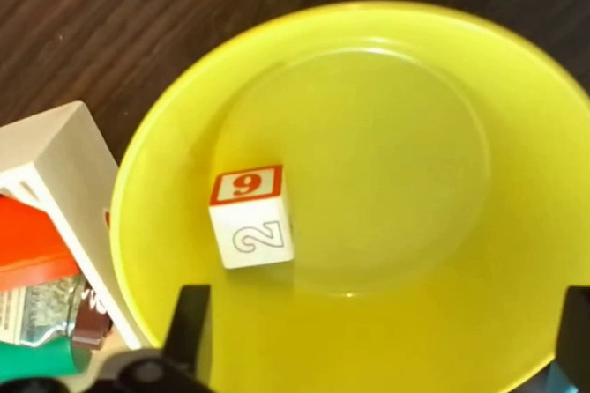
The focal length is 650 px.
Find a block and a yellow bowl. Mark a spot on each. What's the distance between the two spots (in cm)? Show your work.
Block: pixel (251, 225), depth ≈ 25.5 cm
Yellow bowl: pixel (431, 130), depth ≈ 26.4 cm
Gap in the image plane ≈ 8.3 cm
Depth gap = 26.4 - 25.5 = 0.9 cm
Straight-line distance = √(gap in the image plane² + depth gap²) = √(8.3² + 0.9²) = 8.3 cm
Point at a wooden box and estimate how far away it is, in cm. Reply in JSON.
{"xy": [40, 161], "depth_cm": 22.3}
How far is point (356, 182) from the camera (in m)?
0.28
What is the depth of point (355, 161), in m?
0.28
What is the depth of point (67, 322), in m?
0.27
